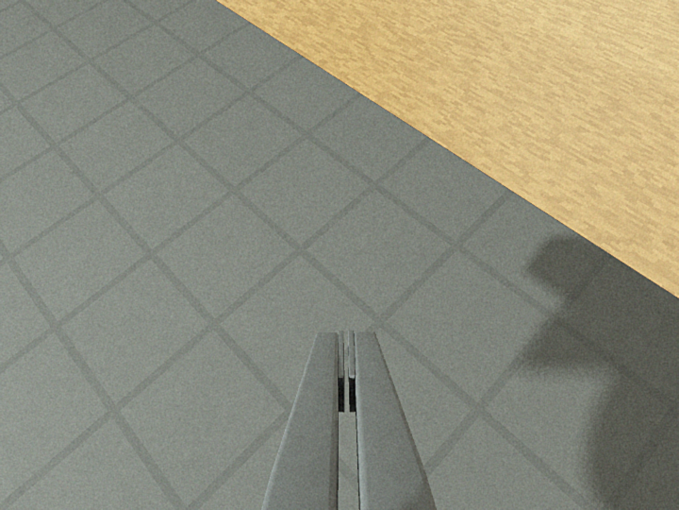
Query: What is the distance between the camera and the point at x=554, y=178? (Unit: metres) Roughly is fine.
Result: Estimated at 1.30 metres.
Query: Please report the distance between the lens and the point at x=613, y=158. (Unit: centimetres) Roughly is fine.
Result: That's 132 centimetres.
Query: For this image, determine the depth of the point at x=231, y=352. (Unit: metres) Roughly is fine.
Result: The camera is 0.18 metres from the point at x=231, y=352.
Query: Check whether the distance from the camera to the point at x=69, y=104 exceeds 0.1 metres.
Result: yes
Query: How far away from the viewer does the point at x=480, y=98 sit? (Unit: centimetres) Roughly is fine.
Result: Depth: 147 centimetres.
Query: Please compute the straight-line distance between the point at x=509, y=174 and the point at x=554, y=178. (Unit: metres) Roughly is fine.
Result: Approximately 0.12 metres.
